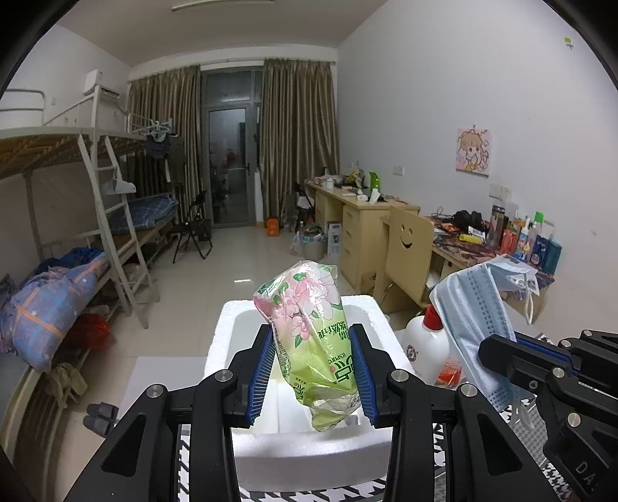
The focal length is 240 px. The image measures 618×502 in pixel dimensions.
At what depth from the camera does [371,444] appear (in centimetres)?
11.8

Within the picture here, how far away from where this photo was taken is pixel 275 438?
0.123 meters

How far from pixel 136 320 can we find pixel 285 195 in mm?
2491

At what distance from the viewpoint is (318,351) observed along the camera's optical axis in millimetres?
104

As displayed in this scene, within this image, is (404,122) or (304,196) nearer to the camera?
(404,122)

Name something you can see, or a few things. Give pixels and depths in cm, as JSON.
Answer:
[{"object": "white foam box", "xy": [309, 452], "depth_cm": 11.4}]

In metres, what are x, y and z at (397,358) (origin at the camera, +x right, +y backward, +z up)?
(0.075, -0.186, -0.078)

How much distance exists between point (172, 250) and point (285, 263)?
1.620m

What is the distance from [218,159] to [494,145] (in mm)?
3506

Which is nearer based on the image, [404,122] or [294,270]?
[294,270]

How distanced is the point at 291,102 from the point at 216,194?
6.084ft

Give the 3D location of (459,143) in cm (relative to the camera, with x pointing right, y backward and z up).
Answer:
(99.8, -120.8, 84.4)

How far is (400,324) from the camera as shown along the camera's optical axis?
1567mm

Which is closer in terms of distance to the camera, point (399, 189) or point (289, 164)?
point (399, 189)

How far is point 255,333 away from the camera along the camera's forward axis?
25.6 cm

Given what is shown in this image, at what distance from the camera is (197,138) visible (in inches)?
111.02

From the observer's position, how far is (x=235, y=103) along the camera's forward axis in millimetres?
2864

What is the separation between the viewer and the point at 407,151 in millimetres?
1806
